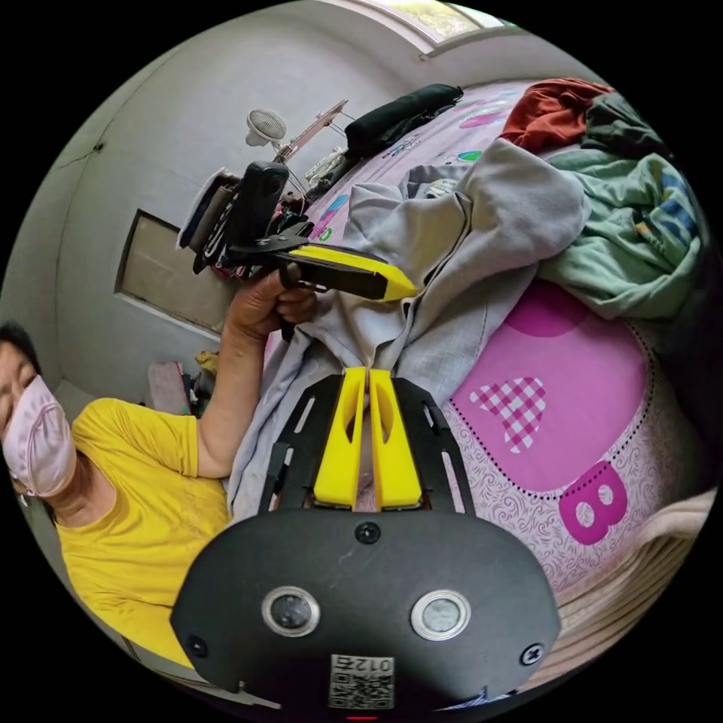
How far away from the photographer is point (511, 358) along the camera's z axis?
10.5 centimetres

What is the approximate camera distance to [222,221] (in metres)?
0.60

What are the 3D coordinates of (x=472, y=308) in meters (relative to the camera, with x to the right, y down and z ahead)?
(0.065, -0.036, 0.114)

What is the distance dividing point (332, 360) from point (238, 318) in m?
0.11

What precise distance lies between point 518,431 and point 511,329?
0.199 feet

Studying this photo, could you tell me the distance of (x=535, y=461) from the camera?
78 mm

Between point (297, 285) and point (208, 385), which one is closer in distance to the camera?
point (297, 285)

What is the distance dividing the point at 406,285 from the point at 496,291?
6.1cm

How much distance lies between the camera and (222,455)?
0.838ft

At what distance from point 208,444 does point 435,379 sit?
0.32 metres

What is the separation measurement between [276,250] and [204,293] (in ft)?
6.69

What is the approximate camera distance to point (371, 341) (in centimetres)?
15.0

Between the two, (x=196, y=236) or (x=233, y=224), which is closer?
(x=233, y=224)

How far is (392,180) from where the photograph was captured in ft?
1.04

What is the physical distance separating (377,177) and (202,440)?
25.42 inches

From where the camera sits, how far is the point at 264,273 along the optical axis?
0.16 meters

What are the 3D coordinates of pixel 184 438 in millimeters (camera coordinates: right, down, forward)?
(-273, 106, 244)

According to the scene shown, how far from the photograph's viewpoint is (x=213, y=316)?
170.2 cm

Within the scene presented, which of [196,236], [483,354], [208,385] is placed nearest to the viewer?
[483,354]

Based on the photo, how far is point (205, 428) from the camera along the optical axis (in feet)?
0.83

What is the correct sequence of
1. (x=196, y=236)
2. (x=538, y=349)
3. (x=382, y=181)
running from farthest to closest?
1. (x=196, y=236)
2. (x=382, y=181)
3. (x=538, y=349)

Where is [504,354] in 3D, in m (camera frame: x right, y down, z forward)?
(0.084, -0.009, 0.109)

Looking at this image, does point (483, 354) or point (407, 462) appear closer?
point (407, 462)
